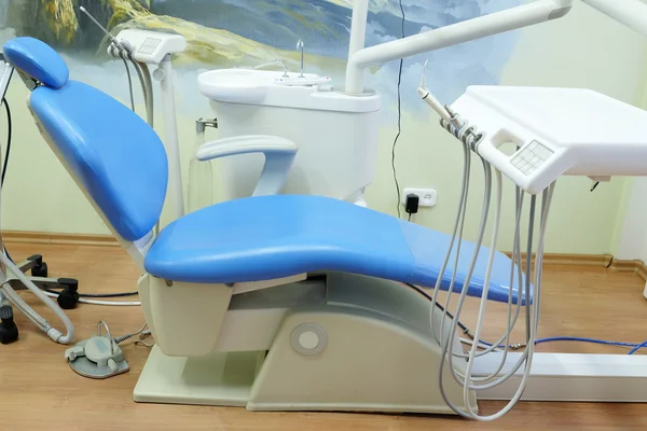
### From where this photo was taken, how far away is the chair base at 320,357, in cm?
282 cm.

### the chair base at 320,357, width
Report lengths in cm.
42 cm.

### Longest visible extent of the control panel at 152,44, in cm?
23 cm.

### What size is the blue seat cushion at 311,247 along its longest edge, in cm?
108 cm.

